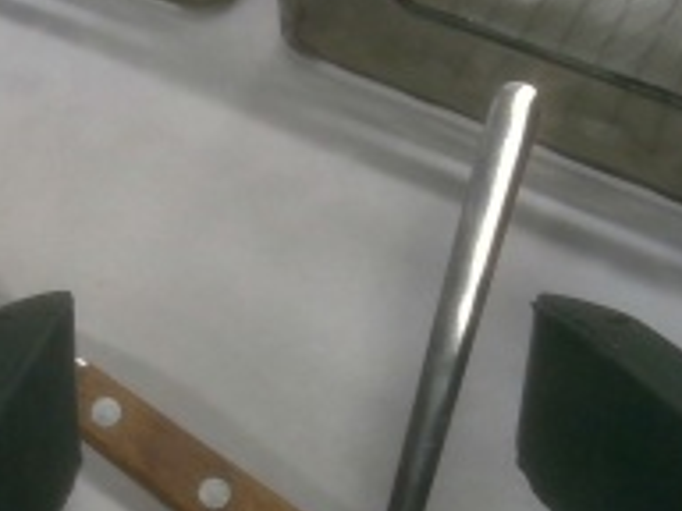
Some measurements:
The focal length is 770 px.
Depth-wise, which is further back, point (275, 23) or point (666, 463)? point (275, 23)
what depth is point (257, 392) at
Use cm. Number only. 17.3
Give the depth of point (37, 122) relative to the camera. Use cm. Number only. 21.2
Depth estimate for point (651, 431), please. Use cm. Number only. 8.0
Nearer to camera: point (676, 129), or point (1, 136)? point (676, 129)
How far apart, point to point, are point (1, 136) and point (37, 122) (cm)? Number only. 1.1
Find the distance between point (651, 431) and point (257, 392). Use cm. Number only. 10.6
